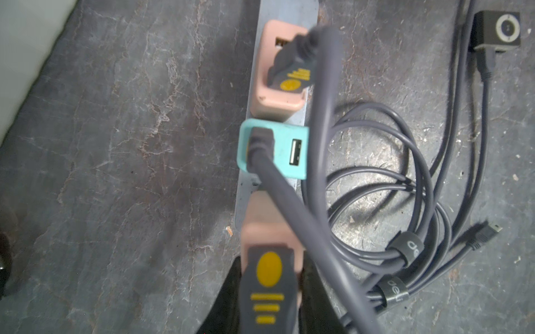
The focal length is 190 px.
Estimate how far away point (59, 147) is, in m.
0.16
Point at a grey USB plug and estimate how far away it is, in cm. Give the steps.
Pixel: (268, 289)
Opposite edges: (238, 289), (298, 289)
Size in pixels = 298 − 238 = 60 px
Physical size ≈ 2.0 cm
Depth = focal length × physical size / size in pixels = 190 × 2.0 / 60 = 6.3 cm
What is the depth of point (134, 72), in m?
0.16
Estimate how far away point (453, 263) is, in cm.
17.7
